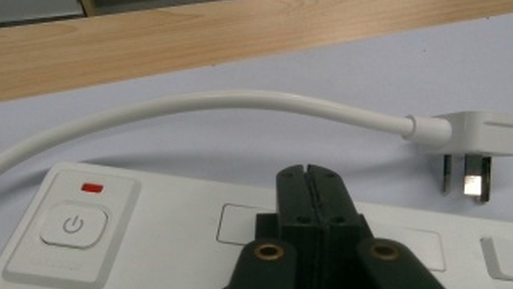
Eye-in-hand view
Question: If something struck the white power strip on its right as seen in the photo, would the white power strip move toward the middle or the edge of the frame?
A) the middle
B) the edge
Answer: B

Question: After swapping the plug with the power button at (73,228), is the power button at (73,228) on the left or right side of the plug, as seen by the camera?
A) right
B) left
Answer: A

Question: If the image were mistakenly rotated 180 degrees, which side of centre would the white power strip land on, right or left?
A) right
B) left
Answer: A

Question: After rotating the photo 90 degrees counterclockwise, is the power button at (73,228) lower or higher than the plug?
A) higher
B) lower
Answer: B

